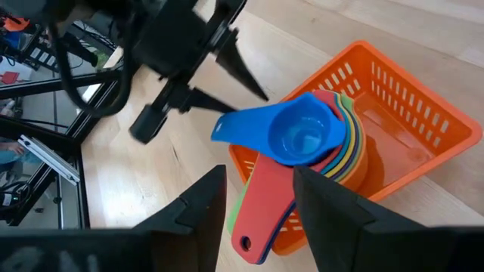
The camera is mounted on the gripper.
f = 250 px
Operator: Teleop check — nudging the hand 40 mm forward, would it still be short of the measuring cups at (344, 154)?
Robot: yes
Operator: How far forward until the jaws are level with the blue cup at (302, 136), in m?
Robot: About 0.077 m.
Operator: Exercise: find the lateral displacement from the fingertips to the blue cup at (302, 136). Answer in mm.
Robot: Just about 35 mm right.
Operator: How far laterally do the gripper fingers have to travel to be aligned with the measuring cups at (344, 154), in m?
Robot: About 0.058 m right.
